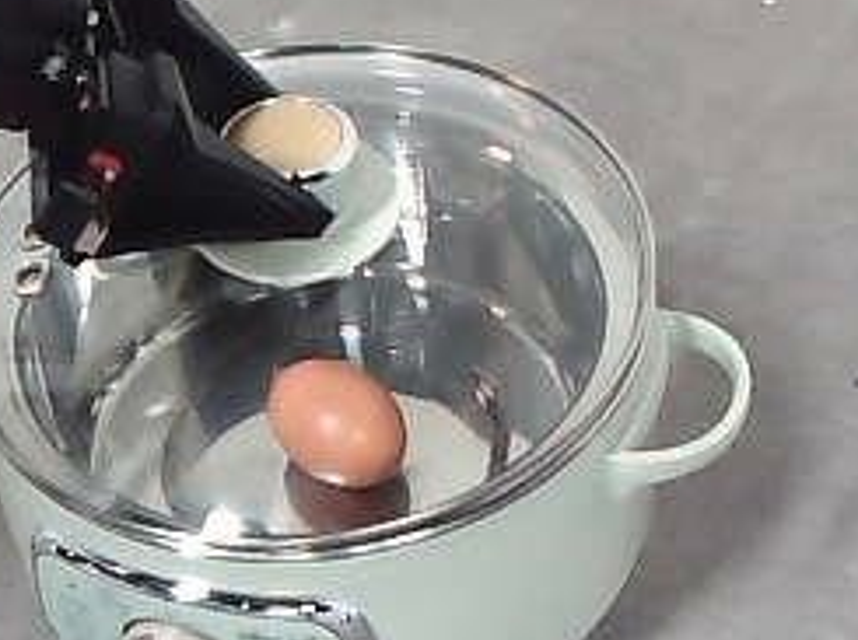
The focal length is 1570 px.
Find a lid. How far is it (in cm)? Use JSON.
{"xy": [495, 306], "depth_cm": 61.2}
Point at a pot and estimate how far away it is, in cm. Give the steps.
Location: (267, 603)
Opposite edges: (20, 546), (648, 254)
Span in pixels = √((648 - 20)² + (546 - 254)²) = 693 px
True span ≈ 23.3 cm
Depth = focal length · true span / span in pixels = 1570 · 23.3 / 693 = 52.8 cm
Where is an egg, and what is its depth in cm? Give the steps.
Location: (337, 421)
Opposite edges: (271, 423), (404, 423)
Span in pixels = 404 - 271 = 133 px
True span ≈ 4.8 cm
Depth = focal length · true span / span in pixels = 1570 · 4.8 / 133 = 56.7 cm
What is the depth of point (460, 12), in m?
0.839
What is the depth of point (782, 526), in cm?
63.9
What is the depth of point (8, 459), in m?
0.506
